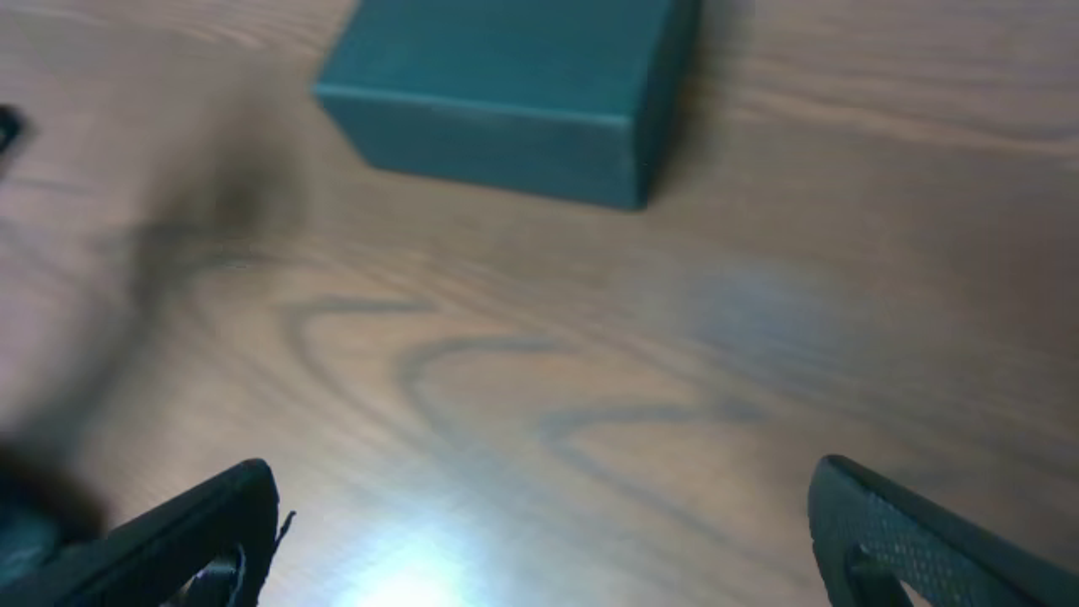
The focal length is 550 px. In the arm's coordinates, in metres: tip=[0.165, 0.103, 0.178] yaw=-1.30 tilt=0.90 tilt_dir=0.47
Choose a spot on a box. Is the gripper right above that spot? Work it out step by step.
Box: pixel (489, 102)
Where the gripper would land: (627, 541)
Gap right in the picture: about -0.053 m
Gap up in the picture: about 0.210 m
Picture right, in the arm's axes = (cos(yaw), sin(yaw)) = (cos(-1.30), sin(-1.30)) = (0.267, -0.964)
Picture up, in the arm's axes = (-sin(yaw), cos(yaw)) = (0.964, 0.267)
Move = gap right * picture right + gap up * picture up = -0.053 * (0.267, -0.964) + 0.210 * (0.964, 0.267) = (0.188, 0.107) m
New position = tip + move = (0.165, 0.103) + (0.188, 0.107) = (0.353, 0.210) m
Length of the move = sqrt(0.188^2 + 0.107^2) = 0.216 m
Lined up (within 0.02 m)? 0.216 >= 0.02, so no
